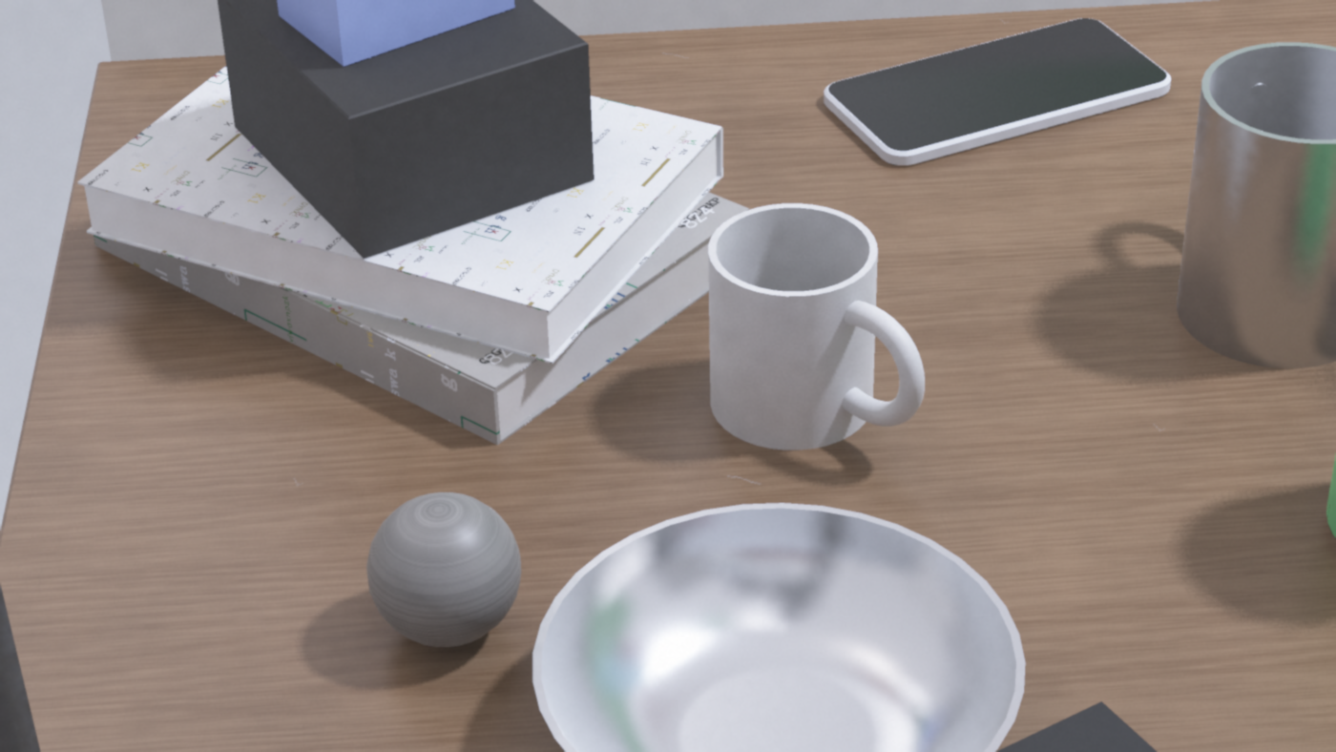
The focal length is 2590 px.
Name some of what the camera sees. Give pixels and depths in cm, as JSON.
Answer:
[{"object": "phone", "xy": [994, 91], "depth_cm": 126.1}]

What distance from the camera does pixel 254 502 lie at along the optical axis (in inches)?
40.43

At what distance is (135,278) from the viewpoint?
115.9 cm

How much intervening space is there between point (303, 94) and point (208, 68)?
267 millimetres

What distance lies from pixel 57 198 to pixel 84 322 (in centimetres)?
190.2

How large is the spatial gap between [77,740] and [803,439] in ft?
1.015

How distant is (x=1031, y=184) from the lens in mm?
1207

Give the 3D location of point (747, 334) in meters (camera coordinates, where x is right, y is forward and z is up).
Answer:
(0.031, 1.020, 0.016)

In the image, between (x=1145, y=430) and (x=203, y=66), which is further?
(x=203, y=66)

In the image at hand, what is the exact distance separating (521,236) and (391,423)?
0.095 m

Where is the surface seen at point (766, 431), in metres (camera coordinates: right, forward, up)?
(0.040, 1.044, -0.022)

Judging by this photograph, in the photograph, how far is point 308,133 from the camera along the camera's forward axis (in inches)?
42.27

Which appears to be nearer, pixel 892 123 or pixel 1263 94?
pixel 1263 94

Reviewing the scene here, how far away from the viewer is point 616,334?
1098mm

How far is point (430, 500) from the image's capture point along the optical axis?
93.6 centimetres

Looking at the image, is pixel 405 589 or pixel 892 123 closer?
pixel 405 589

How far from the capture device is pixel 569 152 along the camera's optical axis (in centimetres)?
109.8

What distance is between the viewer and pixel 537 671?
88.3 cm
